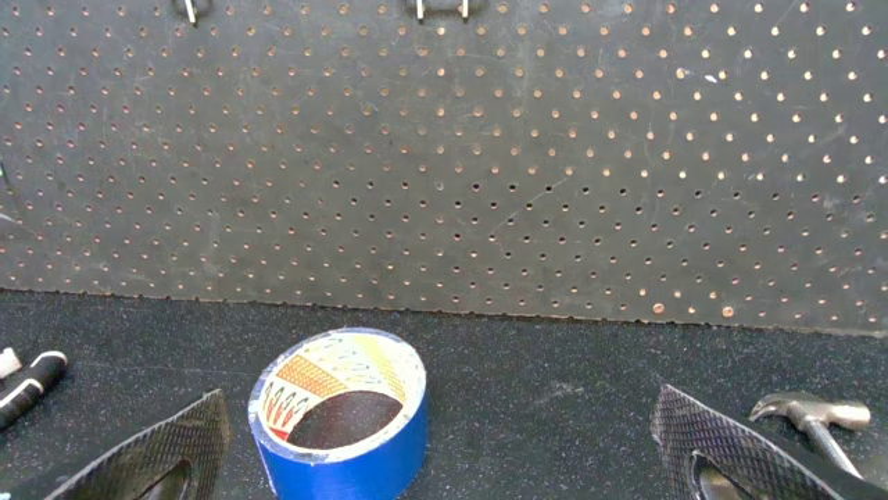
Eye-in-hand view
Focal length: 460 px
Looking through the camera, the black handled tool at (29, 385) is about 285 mm away.
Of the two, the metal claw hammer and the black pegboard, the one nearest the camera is the metal claw hammer.
